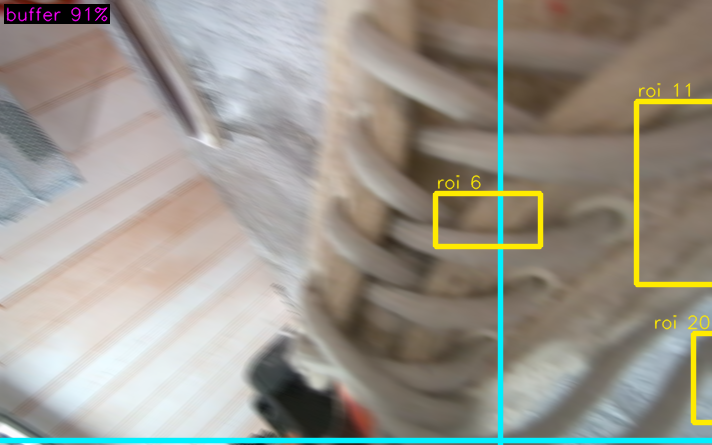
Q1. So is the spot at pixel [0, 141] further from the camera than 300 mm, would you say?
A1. yes

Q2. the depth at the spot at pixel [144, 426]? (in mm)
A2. ~698 mm

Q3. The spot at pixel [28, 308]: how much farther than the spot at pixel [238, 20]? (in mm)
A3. ~349 mm

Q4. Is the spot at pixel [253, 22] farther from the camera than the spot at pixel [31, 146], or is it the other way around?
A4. the spot at pixel [31, 146]

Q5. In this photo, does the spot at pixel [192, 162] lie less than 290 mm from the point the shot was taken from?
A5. no

